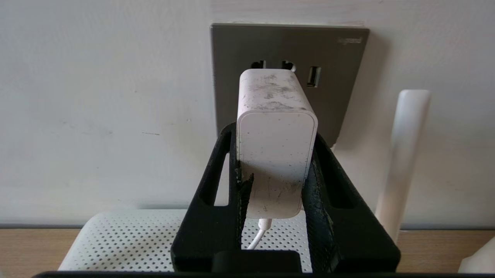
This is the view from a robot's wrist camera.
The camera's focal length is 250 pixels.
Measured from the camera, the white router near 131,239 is 19.6 centimeters away.
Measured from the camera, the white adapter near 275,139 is 9.5 centimeters away.
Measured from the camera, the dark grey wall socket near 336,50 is 14.1 centimeters away.
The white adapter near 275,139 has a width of 3.0 centimeters.
